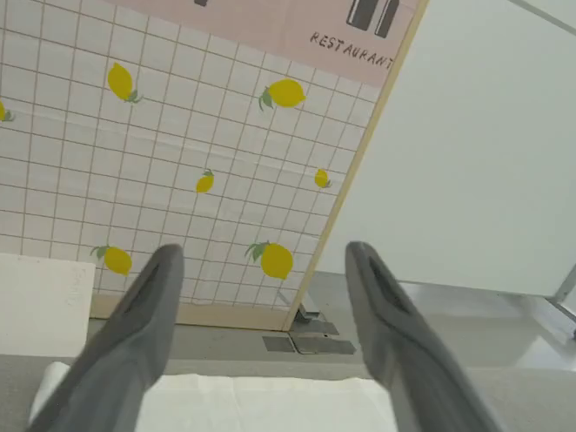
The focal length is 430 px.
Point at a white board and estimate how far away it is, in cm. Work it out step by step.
Position in the image: (525, 121)
Edges: (455, 284), (565, 31)
Apparent size = √((565 - 455)² + (284 - 31)²) = 276 px
Real size ≈ 77.3 cm
Distance from the camera = focal length × real size / apparent size = 430 × 77.3 / 276 = 120.4 cm
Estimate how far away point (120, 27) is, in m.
0.65
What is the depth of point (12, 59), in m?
0.63
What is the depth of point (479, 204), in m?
1.25
